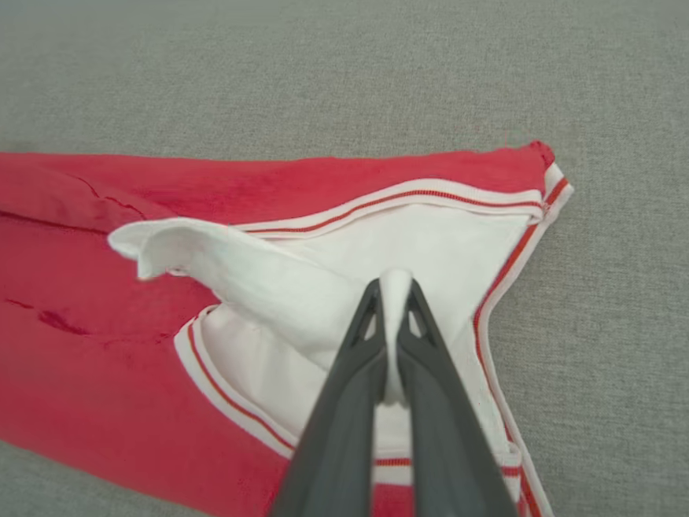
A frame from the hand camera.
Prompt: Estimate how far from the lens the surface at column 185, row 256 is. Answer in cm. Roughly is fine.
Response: about 15 cm

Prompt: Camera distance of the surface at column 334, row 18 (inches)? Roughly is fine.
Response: about 12 in

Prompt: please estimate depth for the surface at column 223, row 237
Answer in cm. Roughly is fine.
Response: about 15 cm

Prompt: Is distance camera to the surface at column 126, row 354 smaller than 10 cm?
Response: no

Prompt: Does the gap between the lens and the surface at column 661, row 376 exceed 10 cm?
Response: yes

